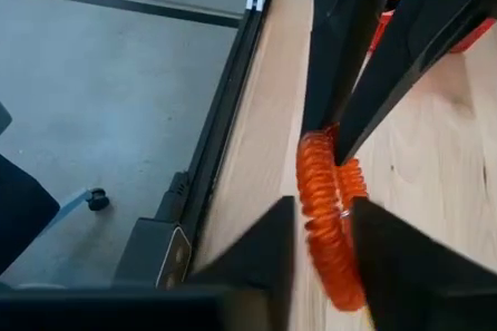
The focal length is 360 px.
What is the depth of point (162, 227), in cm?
21.7
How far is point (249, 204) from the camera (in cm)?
29.3
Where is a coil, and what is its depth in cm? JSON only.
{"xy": [329, 214], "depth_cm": 9.7}
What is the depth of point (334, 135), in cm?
10.9
